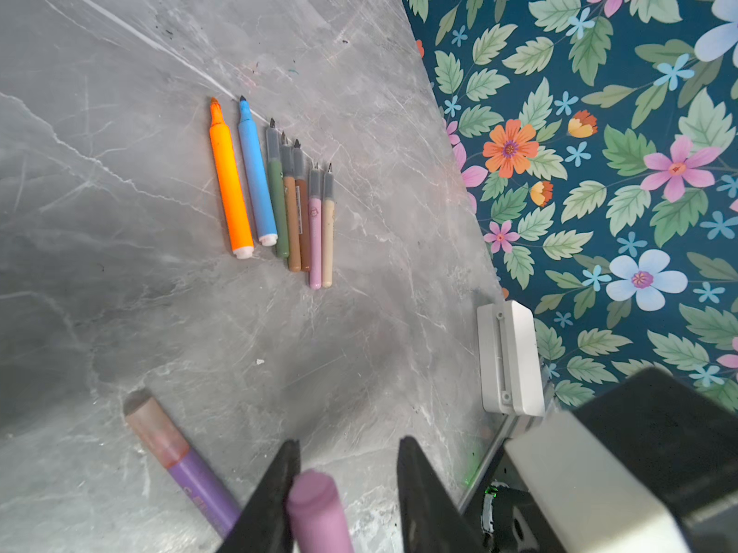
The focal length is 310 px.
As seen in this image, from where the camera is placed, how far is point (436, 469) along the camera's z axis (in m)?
0.336

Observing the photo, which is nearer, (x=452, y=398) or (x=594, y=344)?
(x=452, y=398)

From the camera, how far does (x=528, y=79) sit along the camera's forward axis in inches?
20.40

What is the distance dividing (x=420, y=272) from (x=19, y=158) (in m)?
0.355

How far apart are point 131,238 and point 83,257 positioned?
0.027 meters

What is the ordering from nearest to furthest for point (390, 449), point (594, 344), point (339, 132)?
point (390, 449) → point (339, 132) → point (594, 344)

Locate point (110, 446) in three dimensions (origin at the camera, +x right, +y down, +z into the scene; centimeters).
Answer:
(-14.1, 8.7, 15.9)

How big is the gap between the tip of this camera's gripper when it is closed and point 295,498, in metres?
0.028

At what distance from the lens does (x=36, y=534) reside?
134 mm

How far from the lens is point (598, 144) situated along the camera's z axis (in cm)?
48.7

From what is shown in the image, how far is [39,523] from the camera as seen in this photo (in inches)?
5.33

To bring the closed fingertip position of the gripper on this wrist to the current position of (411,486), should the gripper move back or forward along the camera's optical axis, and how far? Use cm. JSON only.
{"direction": "back", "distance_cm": 1.9}

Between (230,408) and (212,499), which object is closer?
(212,499)

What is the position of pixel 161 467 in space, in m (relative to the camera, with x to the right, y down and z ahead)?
(-0.121, 0.104, 0.172)

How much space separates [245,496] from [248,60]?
33.8 centimetres

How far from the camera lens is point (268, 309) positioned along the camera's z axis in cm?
24.1

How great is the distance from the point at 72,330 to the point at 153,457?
0.265ft

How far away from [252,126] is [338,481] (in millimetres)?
283

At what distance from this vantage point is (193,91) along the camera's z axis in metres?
0.238

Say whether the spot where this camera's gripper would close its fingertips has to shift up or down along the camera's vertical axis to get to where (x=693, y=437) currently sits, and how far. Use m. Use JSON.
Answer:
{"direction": "up", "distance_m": 0.020}

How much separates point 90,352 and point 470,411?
0.393 metres

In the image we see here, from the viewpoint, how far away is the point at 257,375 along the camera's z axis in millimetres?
223

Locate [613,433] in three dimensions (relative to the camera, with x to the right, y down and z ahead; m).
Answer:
(0.058, 0.035, 0.077)

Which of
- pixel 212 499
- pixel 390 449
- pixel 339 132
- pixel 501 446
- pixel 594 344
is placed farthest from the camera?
pixel 594 344

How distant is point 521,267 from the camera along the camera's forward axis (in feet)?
1.962

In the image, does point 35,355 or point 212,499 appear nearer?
point 35,355

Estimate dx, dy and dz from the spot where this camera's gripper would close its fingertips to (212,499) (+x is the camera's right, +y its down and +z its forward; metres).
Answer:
(-0.086, 0.071, 0.081)
